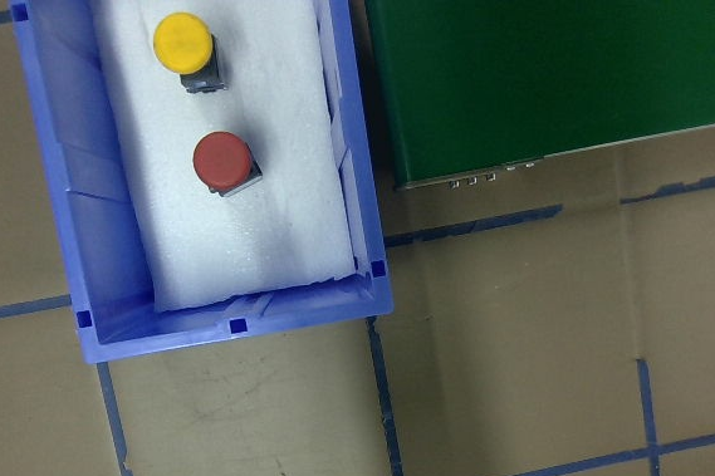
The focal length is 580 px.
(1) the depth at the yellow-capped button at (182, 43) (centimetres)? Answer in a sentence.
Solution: The yellow-capped button at (182, 43) sits 38.3 cm from the camera.
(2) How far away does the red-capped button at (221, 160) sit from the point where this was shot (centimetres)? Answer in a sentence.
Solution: The red-capped button at (221, 160) is at a depth of 39.2 cm.
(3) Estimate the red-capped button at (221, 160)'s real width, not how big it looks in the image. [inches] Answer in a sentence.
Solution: The true width of the red-capped button at (221, 160) is 1.5 in.
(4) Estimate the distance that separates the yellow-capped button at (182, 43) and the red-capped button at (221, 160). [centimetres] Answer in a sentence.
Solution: The red-capped button at (221, 160) lies at a distance from the yellow-capped button at (182, 43) of about 7.9 cm.
